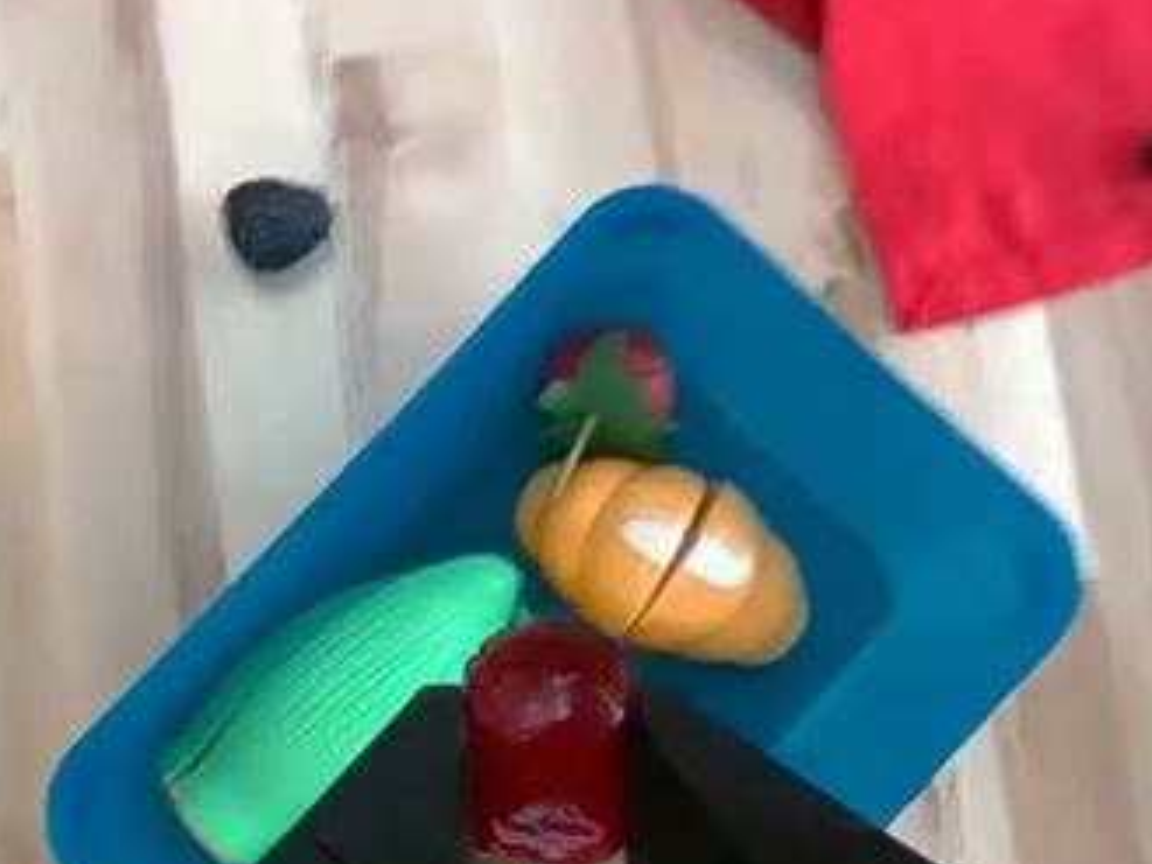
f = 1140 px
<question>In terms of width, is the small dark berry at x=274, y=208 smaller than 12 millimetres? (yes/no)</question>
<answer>No</answer>
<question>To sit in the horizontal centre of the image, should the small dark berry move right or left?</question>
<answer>Right</answer>
